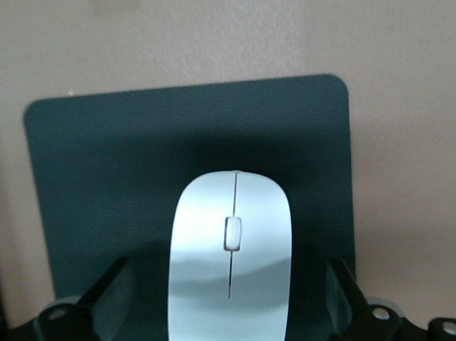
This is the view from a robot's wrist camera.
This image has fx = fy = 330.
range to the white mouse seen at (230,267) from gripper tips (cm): 1.8
